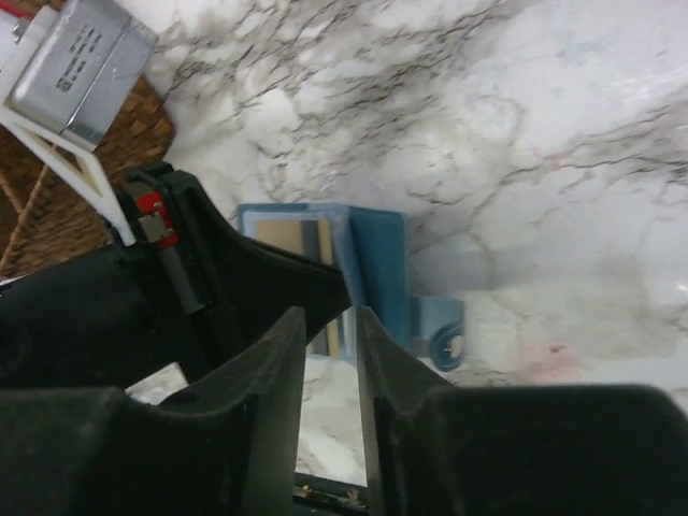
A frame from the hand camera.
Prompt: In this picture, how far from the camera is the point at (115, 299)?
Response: 14.9 centimeters

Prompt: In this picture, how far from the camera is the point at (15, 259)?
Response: 31.7 centimeters

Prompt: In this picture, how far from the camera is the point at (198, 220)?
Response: 15.6 centimeters

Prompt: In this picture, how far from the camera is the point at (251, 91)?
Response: 27.1 centimeters

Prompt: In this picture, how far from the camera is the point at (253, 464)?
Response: 6.8 centimeters

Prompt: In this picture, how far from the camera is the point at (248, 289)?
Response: 18.4 centimeters

